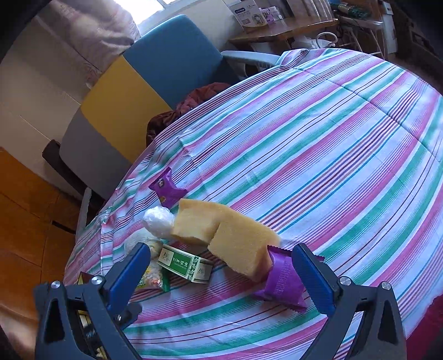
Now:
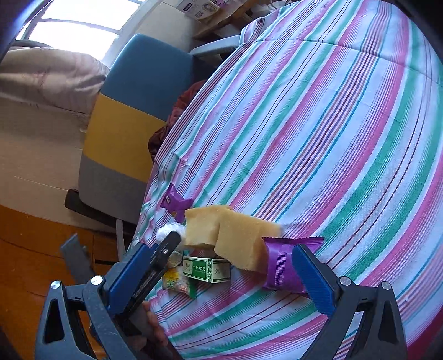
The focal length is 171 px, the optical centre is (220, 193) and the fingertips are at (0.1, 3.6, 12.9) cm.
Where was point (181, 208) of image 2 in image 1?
[174, 195]
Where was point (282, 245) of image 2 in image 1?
[286, 257]
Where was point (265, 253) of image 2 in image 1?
[267, 261]
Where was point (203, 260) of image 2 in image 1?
[188, 256]
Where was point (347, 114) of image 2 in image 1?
[361, 161]
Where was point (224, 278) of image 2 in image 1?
[204, 280]
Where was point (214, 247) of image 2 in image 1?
[208, 244]
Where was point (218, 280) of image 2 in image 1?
[198, 281]
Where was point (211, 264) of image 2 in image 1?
[197, 263]
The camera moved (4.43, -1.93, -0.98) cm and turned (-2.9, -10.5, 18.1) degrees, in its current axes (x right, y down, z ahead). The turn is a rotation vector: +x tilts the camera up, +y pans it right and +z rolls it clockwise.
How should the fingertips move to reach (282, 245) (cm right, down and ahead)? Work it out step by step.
Match in image 1: (286, 257)
Lens distortion: too large to triangulate
Estimated depth ≈ 13.5 cm
Right of the camera ≈ 5.3 cm
Down from the camera ≈ 4.4 cm
Offset = (right, down, depth) - fingertips = (5.3, 4.4, 13.5) - (0.1, 3.6, 12.9) = (5.2, 0.8, 0.6) cm
Between the fingers? no
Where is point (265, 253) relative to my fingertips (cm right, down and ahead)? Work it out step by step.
Match in image 1: (267, 261)
Lens distortion: small
Corrected for the turn = (267, 261) rotated by (2.9, 10.5, -18.1) degrees = (321, 232)
Parallax in x = 321 - 265 = 56 px
Pixels from centre = 321 - 220 = 101 px
Depth = (focal length · move right - pixels from centre · move ahead) / parallax = (171 · 4.43 - 101 · (-0.98)) / 56 = (757.53 - (-98.98)) / 56 = 856.51 / 56 = 15.3 cm
Right of the camera ≈ 4.3 cm
Down from the camera ≈ 5.7 cm
Offset = (right, down, depth) - fingertips = (4.3, 5.7, 15.3) - (0.1, 3.6, 12.9) = (4.2, 2.1, 2.4) cm
Between the fingers? no
